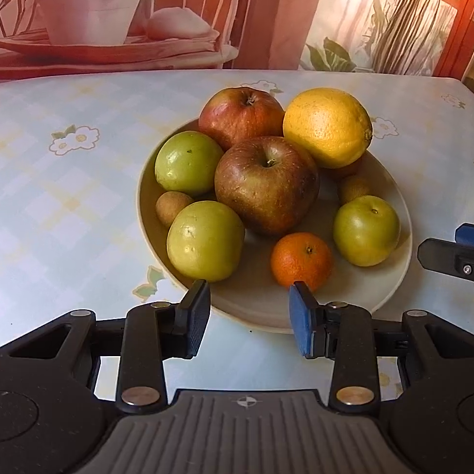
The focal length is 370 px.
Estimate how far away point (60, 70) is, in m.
0.445
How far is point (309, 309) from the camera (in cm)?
11.5
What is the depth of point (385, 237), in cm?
22.3
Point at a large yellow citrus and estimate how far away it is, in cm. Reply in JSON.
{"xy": [329, 122], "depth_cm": 22.6}
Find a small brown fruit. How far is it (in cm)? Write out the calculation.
Location: (169, 203)
Opposite edges: (158, 218), (182, 193)
Apparent size = sqrt((182 - 158)^2 + (218 - 193)^2) = 35 px
True size: about 2.3 cm
Distance from the camera = focal length * true size / apparent size = 370 * 2.3 / 35 = 24.3 cm
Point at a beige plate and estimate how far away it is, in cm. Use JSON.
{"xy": [250, 295], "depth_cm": 22.1}
